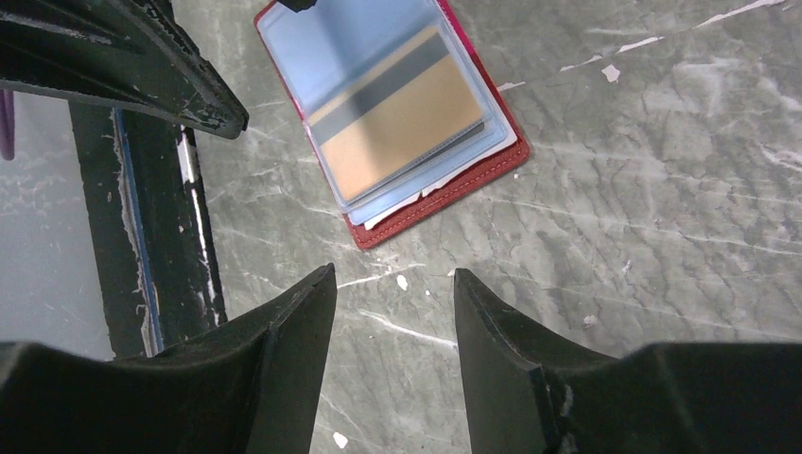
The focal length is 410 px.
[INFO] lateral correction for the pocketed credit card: right: 5 mm
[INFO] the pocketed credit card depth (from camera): 207 mm
